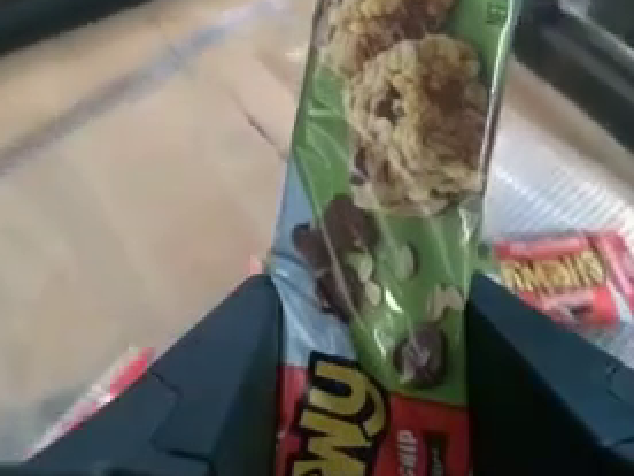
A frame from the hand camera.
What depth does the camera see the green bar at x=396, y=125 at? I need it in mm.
~104 millimeters
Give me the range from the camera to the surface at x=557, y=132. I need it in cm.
~29.0 centimeters
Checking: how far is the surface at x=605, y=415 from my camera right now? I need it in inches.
~2.6 inches
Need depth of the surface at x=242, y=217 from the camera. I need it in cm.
~26.6 centimeters
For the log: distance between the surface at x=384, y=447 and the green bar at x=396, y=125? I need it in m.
~0.043 meters
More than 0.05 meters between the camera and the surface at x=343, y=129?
yes
